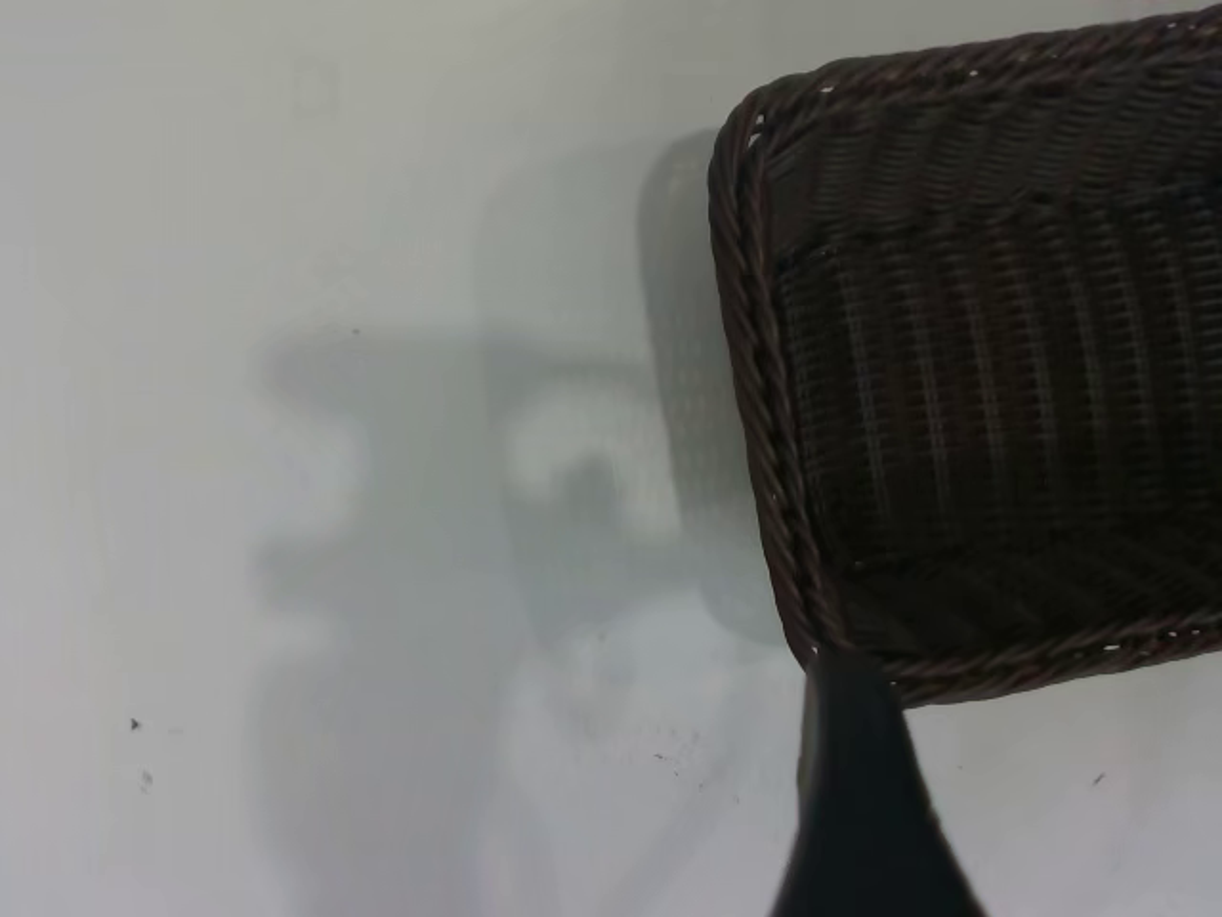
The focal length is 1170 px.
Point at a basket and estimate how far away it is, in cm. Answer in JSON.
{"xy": [993, 383], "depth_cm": 45.7}
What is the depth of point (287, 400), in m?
0.440
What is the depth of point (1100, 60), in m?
0.354
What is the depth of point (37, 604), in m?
0.429
